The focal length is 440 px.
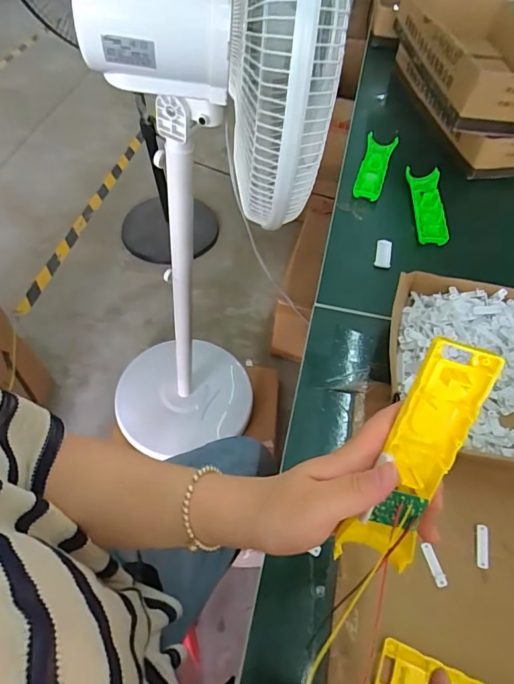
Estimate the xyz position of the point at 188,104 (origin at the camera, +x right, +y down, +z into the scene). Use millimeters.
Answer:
(-81, -283, 525)

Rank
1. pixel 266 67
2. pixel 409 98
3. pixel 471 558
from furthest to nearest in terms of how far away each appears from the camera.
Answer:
pixel 409 98 > pixel 471 558 > pixel 266 67

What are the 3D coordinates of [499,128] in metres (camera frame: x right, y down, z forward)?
(0.373, -0.329, 0.681)

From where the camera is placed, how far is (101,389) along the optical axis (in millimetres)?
1366

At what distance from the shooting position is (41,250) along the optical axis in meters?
1.699

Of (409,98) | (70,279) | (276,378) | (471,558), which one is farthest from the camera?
(70,279)

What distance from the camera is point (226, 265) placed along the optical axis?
1.612 meters

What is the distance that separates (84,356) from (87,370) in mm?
48

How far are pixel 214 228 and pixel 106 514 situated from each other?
55.57 inches

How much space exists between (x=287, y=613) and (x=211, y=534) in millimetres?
183

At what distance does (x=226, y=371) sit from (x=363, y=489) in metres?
1.056

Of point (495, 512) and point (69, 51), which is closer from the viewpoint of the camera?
point (495, 512)

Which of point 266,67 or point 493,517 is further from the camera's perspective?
point 493,517

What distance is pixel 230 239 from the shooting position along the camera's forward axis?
5.330ft

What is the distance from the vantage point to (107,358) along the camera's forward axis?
1386 millimetres

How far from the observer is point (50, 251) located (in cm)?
171.0

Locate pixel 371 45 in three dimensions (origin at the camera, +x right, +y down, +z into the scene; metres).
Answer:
(0.274, -0.707, 1.053)

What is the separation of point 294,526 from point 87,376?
122.8 centimetres

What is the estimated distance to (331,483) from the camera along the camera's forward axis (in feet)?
0.872

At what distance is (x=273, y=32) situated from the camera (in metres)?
0.319

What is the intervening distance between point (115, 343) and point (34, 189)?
907 mm

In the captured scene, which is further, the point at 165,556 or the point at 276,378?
the point at 276,378

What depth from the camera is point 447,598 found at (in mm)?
389
